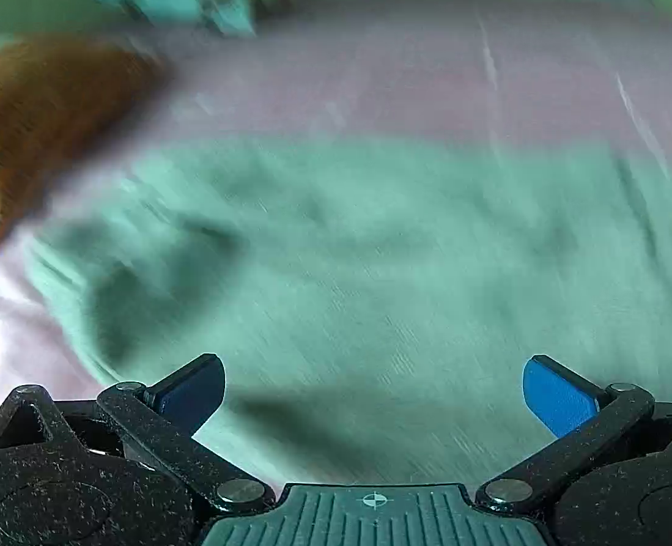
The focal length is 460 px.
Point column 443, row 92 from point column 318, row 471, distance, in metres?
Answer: Roughly 0.386 metres.
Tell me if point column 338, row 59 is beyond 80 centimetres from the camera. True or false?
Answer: false
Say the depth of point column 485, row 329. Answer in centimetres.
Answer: Somewhere near 20.1 centimetres.
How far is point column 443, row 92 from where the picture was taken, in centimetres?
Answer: About 42.8 centimetres.
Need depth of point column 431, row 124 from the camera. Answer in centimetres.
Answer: Close to 37.9 centimetres.
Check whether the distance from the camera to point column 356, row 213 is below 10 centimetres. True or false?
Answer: false
